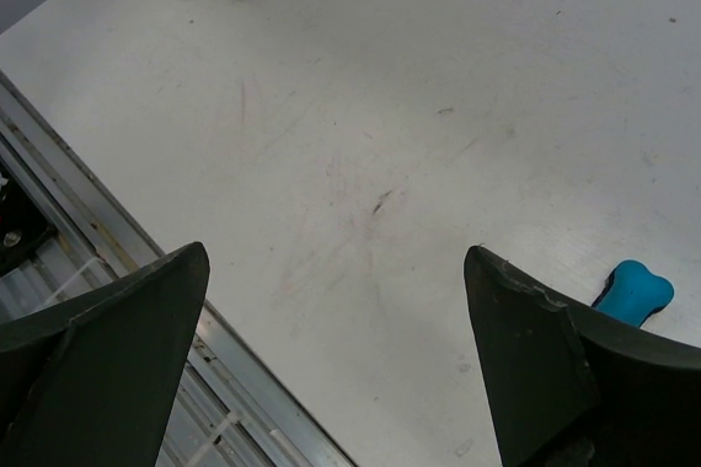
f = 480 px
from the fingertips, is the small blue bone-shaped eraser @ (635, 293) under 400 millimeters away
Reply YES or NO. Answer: YES
